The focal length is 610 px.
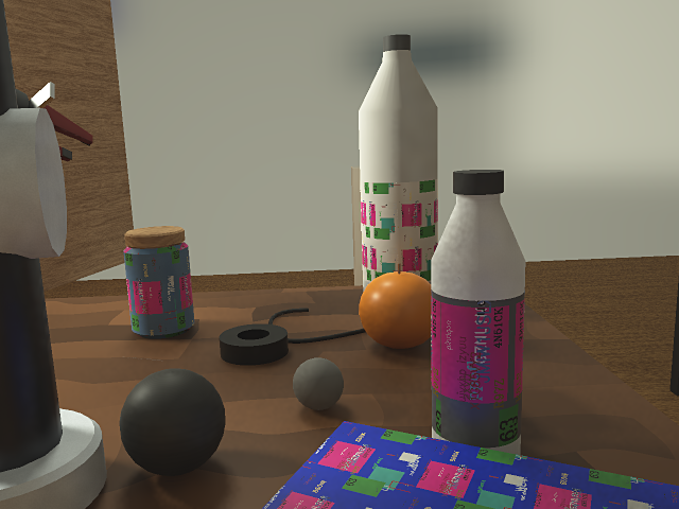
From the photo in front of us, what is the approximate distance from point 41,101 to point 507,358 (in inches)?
24.16

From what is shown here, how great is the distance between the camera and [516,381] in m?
0.382

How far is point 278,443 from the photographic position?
1.382 ft

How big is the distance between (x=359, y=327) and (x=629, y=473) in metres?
0.333

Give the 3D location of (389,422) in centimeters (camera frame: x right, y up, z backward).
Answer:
(3.7, -12.4, -44.9)

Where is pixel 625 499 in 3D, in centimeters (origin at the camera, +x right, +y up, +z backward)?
(14.3, -12.3, -31.2)

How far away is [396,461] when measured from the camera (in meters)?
0.350

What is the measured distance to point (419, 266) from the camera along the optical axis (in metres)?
0.680

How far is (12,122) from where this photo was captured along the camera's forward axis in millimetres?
302

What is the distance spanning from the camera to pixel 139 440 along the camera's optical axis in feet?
1.163

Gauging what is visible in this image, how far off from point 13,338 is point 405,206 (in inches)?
17.10

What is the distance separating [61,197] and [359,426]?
0.770 ft

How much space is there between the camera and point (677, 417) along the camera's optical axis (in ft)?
8.074

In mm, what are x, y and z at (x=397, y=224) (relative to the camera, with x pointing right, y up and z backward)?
(63, 33, -667)

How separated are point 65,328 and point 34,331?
0.393 meters

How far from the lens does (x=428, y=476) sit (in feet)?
1.097

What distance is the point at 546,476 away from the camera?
0.333 metres
